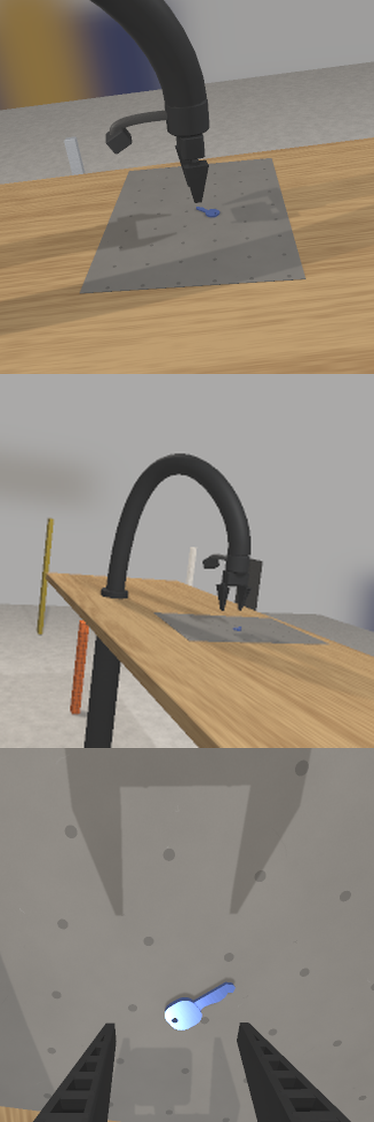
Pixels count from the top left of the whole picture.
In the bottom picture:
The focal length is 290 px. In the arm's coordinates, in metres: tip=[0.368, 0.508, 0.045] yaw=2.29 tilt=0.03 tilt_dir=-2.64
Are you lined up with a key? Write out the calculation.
Key: pixel (193, 1008)
Where the gripper would land: (170, 976)
Offset right in the image ≈ 0.015 m
Offset up in the image ≈ -0.020 m
Image right, in the arm's axes = (cos(yaw), sin(yaw)) = (cos(2.29), sin(2.29)) = (-0.659, 0.752)
Image up, in the arm's axes = (-sin(yaw), cos(yaw)) = (-0.752, -0.659)
Move = offset right · image right + offset up · image up = 0.015 · (-0.659, 0.752) + (-0.020) · (-0.752, -0.659) = (0.005, 0.024) m
New position = tip + move = (0.368, 0.508) + (0.005, 0.024) = (0.373, 0.532) m
Length of the move = √(0.005² + 0.024²) = 0.025 m
Lined up (within 0.02 m)? 0.025 ≥ 0.02, so no
